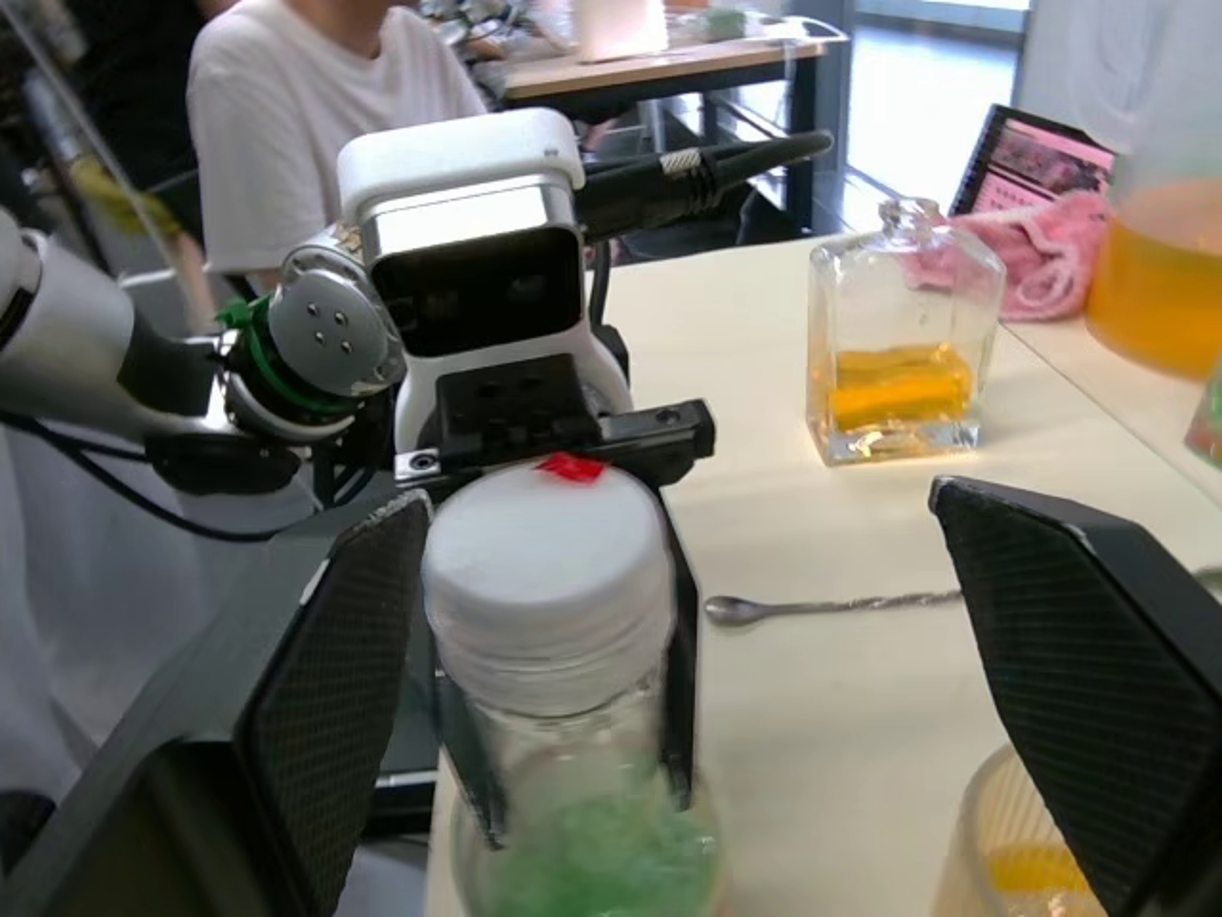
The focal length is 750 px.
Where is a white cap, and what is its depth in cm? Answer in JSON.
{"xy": [548, 581], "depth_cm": 10.3}
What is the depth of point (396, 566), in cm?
8.6
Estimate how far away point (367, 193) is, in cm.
14.1
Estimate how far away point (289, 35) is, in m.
0.868
